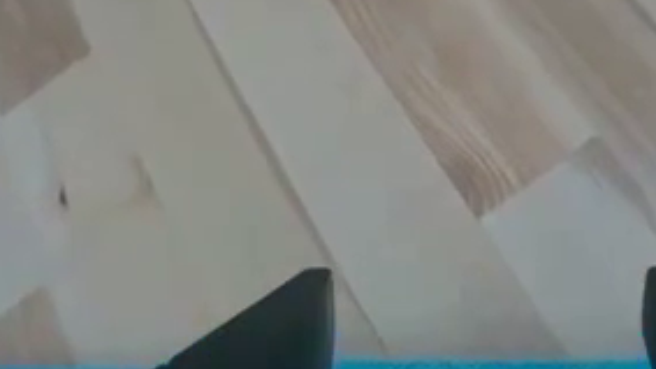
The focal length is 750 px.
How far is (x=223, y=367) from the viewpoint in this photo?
0.242 feet

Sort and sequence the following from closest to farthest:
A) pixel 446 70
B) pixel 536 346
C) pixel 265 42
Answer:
pixel 536 346 → pixel 446 70 → pixel 265 42

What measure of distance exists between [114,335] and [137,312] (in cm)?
1.1

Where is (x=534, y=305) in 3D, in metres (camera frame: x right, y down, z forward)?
(0.058, 0.034, 0.206)

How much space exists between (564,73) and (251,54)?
110 millimetres

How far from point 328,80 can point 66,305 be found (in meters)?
0.119

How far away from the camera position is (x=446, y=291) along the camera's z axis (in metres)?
0.217

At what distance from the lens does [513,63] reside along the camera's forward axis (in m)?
0.228

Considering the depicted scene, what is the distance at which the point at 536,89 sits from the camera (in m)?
0.223

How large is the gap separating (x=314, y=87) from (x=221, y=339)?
7.16 inches

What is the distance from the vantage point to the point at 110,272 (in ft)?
0.877

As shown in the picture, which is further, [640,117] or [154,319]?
[154,319]

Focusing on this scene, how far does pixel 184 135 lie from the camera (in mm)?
271

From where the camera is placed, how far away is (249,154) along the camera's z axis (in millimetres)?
258

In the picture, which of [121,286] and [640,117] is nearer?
[640,117]

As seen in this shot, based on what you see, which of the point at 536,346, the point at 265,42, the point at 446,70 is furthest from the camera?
the point at 265,42

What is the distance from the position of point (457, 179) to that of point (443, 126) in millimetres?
18

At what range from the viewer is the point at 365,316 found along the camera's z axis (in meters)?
0.225

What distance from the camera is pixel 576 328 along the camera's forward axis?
0.200 m

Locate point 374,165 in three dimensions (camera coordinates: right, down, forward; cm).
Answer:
(1.5, -0.6, 23.8)

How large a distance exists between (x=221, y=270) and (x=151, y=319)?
0.094ft

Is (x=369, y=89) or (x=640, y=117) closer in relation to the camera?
(x=640, y=117)

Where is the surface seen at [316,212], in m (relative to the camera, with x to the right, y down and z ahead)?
(-0.003, 0.009, 0.242)
